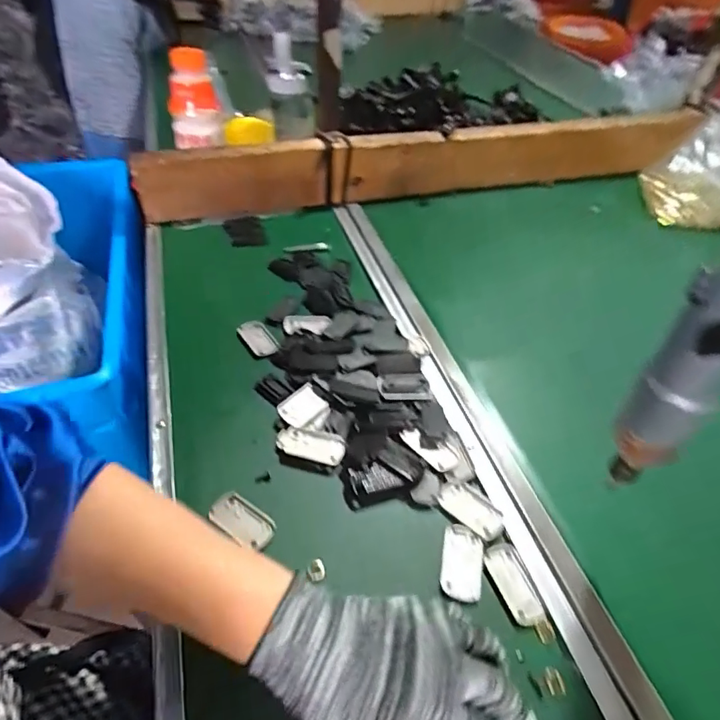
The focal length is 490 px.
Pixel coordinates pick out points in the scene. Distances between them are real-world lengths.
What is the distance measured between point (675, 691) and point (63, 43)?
60.32 inches

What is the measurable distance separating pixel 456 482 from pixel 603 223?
0.55 metres

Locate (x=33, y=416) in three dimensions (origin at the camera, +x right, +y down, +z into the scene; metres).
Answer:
(-0.204, 0.035, 0.306)

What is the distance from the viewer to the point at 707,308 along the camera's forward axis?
234 mm

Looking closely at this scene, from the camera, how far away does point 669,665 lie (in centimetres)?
43.8

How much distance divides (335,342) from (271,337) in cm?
7.4

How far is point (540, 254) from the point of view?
0.67 meters

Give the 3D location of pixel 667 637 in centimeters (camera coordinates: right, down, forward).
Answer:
(28.2, 25.5, 44.9)

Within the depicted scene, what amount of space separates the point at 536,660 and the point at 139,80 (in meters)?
1.34

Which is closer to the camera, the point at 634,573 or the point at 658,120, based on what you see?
the point at 634,573

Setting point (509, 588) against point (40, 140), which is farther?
point (40, 140)

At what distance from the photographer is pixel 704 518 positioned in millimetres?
471

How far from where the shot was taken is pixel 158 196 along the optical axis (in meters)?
0.66

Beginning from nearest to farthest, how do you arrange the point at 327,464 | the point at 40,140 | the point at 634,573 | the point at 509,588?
the point at 509,588
the point at 327,464
the point at 634,573
the point at 40,140

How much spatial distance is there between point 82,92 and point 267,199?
2.545ft

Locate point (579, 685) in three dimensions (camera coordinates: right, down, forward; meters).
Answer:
(0.143, 0.212, 0.319)

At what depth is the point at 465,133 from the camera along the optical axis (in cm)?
73.1

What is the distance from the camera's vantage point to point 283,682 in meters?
0.26

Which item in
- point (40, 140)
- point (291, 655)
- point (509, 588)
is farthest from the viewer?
point (40, 140)

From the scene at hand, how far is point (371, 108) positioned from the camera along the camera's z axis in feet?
2.69

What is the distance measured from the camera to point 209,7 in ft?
3.98

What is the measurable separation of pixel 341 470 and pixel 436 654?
0.18 metres

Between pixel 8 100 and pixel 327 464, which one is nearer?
pixel 327 464
